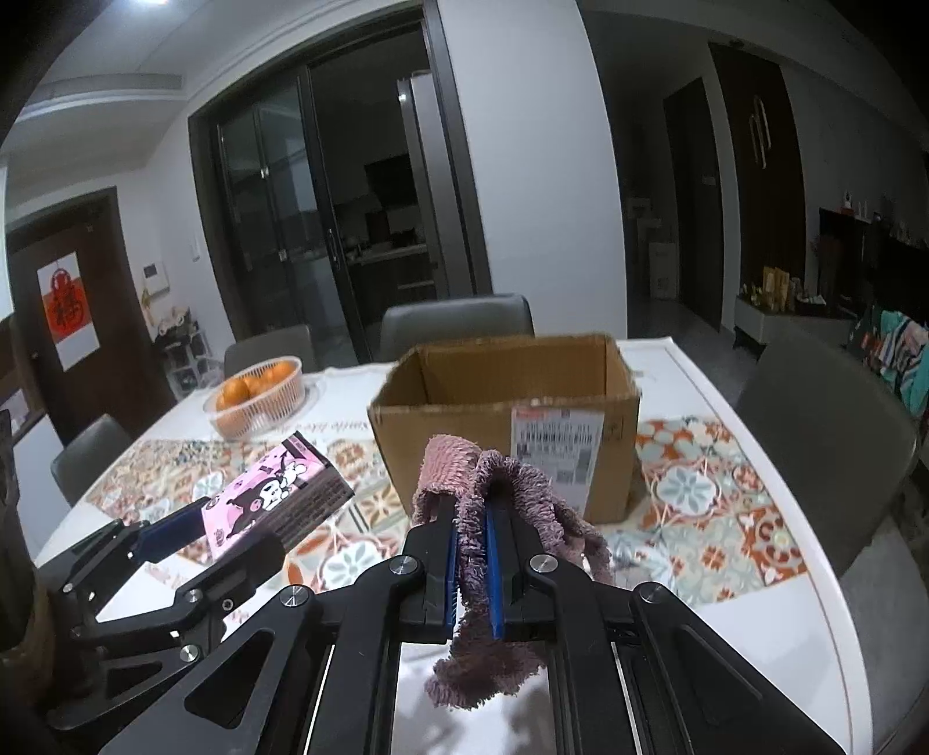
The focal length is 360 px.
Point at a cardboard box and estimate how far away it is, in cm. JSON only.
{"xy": [569, 423], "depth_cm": 27.3}
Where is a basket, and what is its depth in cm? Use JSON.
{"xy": [249, 417], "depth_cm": 62.1}
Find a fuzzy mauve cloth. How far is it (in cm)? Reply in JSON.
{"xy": [482, 667], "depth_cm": 9.6}
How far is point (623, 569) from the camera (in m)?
0.283
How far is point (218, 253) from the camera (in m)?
1.579
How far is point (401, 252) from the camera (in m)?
3.304
